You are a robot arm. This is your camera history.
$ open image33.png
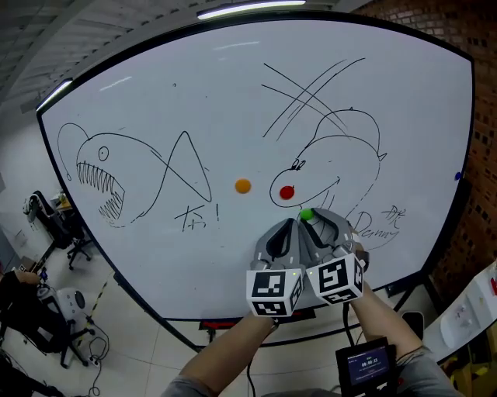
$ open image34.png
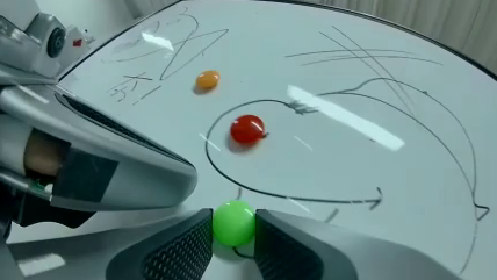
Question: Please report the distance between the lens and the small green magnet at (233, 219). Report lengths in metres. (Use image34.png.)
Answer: 0.102 meters

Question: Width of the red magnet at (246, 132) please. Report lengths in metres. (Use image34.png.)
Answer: 0.029 meters

